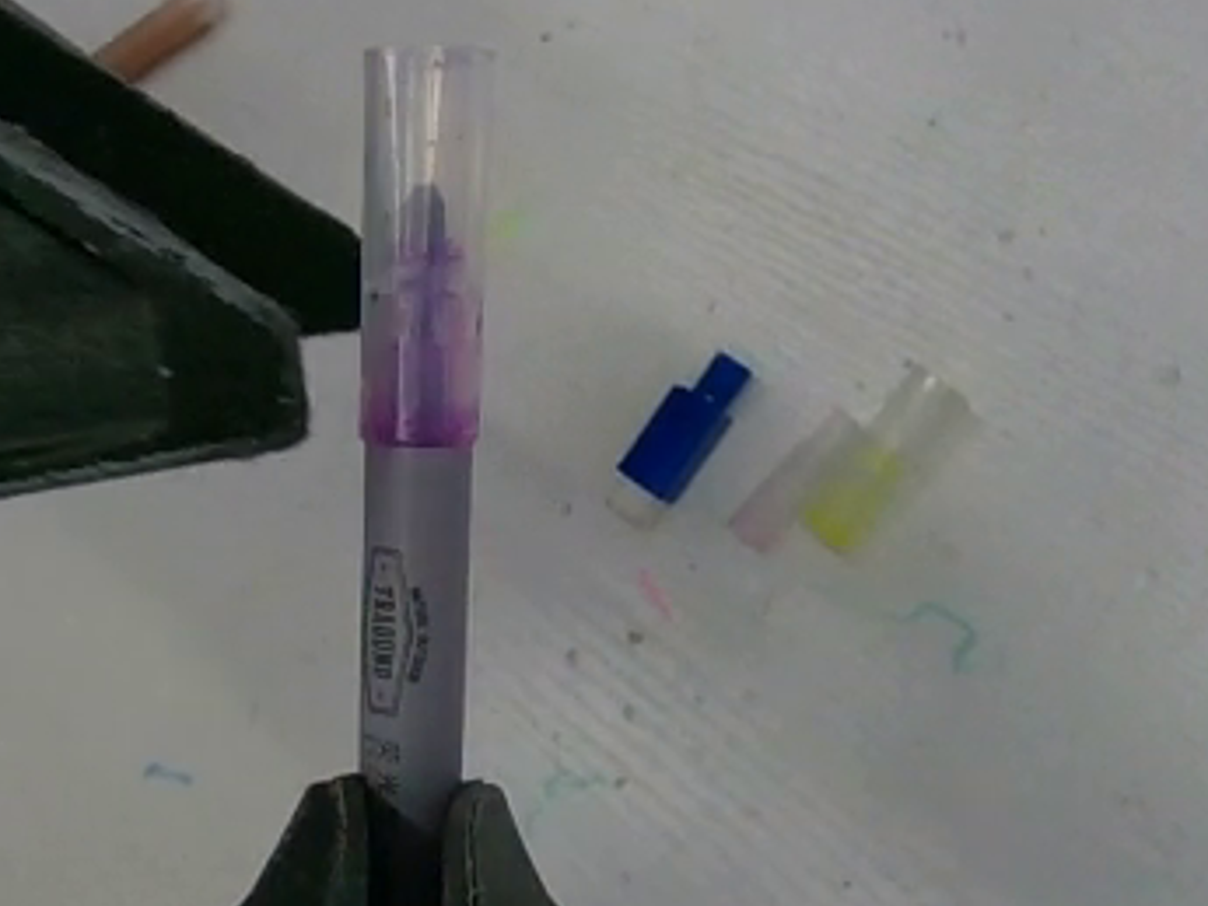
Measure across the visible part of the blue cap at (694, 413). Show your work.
True size ~ 3.3 cm
Edge pixels: (644, 488), (732, 357)
Size in the image = sqrt((732 - 644)**2 + (488 - 357)**2) = 158 px
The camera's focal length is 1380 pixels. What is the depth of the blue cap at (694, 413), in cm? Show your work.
Distance = focal length * true size / size in the image = 1380 * 3.3 / 158 = 28.8 cm
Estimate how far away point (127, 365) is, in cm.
12.2
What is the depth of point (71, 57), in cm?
17.6
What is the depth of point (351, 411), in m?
0.344
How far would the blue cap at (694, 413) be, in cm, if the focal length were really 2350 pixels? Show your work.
Distance = focal length * true size / size in the image = 2350 * 3.3 / 158 = 49.1 cm
